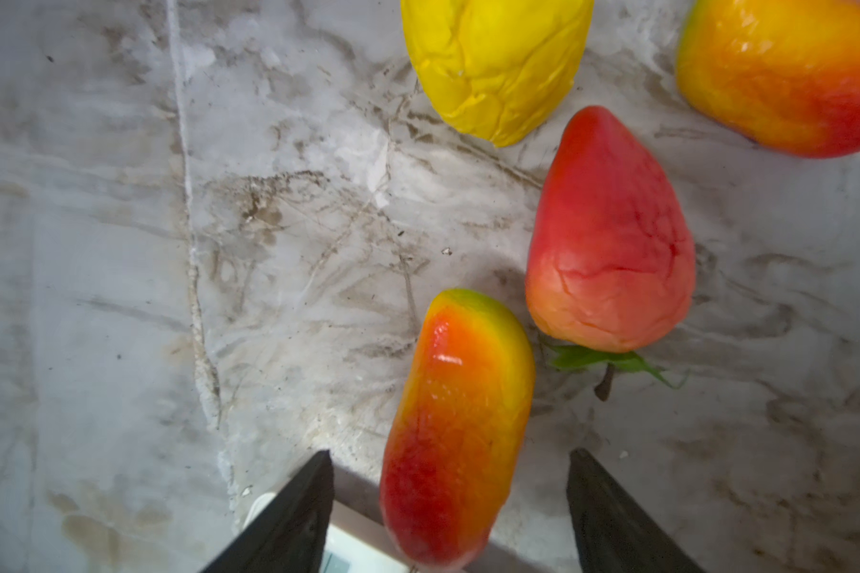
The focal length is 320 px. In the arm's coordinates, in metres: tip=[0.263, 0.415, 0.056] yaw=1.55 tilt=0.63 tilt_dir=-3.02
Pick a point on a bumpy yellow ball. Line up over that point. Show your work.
Bumpy yellow ball: at (495, 54)
Where the gripper would land: (448, 466)
Error right in the picture ≈ 0.016 m
Error up in the picture ≈ 0.108 m
Picture right, in the arm's axes = (cos(yaw), sin(yaw)) = (cos(1.55), sin(1.55)) = (0.021, 1.000)
Picture up, in the arm's axes = (-sin(yaw), cos(yaw)) = (-1.000, 0.021)
Move = error right × picture right + error up × picture up = 0.016 × (0.021, 1.000) + 0.108 × (-1.000, 0.021) = (-0.108, 0.018) m
Goal = tip + move = (0.263, 0.415) + (-0.108, 0.018) = (0.155, 0.433) m
Distance to move = √((-0.108)² + 0.018²) = 0.109 m
Already lined up (within 0.02 m)? 0.109 ≥ 0.02, so no
